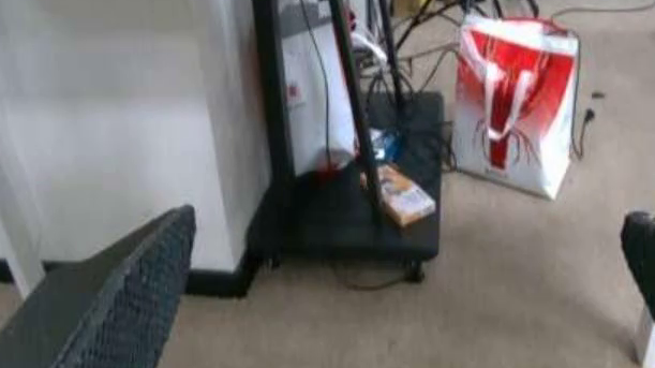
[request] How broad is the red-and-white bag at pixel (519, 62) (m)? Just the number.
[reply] 0.3
